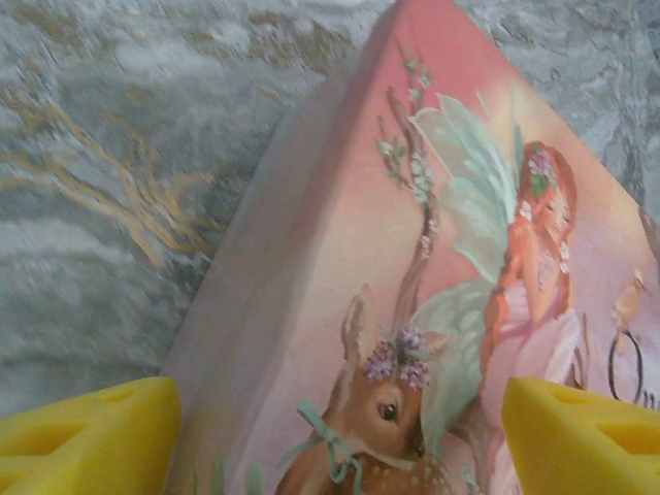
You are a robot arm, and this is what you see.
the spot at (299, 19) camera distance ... 19.1 cm
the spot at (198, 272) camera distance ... 15.1 cm
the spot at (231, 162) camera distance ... 16.4 cm
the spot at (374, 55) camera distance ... 10.2 cm
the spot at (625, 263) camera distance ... 15.0 cm
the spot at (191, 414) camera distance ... 9.4 cm
